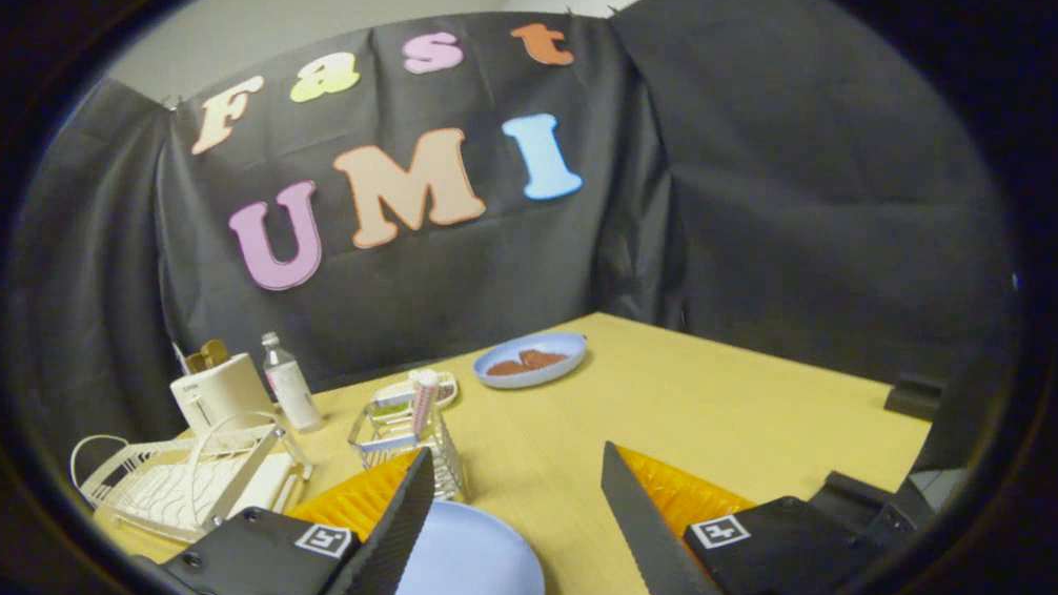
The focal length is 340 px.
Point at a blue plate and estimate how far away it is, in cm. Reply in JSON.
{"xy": [552, 343], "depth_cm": 63.3}
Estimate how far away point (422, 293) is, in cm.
89.7
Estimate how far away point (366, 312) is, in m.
0.883
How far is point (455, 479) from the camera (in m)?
0.259
